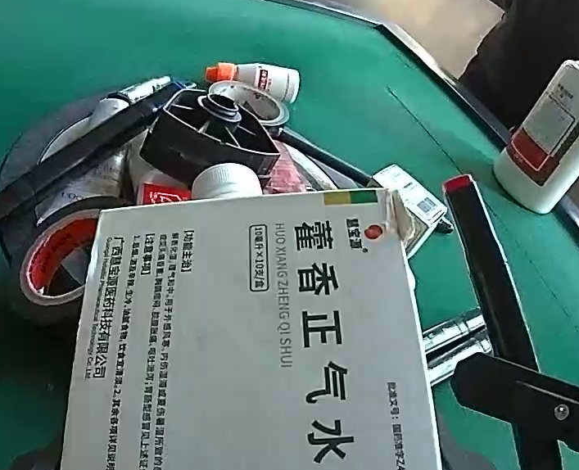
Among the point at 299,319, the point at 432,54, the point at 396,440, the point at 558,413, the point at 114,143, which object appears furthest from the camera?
the point at 432,54

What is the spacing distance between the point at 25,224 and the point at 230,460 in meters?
0.196

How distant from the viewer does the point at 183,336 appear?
109mm

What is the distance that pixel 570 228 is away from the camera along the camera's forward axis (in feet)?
1.708

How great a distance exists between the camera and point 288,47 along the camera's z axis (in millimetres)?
545

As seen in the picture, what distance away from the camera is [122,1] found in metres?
0.487

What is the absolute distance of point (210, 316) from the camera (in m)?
0.111

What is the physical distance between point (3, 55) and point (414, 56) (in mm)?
567

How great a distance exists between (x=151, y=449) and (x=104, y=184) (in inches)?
8.02

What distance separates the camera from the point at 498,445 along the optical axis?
0.259 m

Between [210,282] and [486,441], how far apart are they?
22.3cm

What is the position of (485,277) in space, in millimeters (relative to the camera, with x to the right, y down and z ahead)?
(80, 16, 195)

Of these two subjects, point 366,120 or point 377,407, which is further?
point 366,120

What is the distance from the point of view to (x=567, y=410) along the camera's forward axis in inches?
5.65

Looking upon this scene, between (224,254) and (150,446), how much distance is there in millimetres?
49

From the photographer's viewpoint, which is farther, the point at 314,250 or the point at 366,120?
the point at 366,120

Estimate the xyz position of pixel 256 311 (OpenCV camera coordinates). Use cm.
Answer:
(-0.7, 1.7, 11.2)

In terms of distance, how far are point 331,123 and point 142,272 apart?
1.164ft

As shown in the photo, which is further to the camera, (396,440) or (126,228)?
(126,228)

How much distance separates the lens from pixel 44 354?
19.7cm

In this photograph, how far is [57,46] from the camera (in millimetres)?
376

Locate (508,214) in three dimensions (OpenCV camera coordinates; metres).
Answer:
(0.221, -0.024, 0.473)

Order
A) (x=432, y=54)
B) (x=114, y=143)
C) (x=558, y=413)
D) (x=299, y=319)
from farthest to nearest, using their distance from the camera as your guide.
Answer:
1. (x=432, y=54)
2. (x=114, y=143)
3. (x=558, y=413)
4. (x=299, y=319)
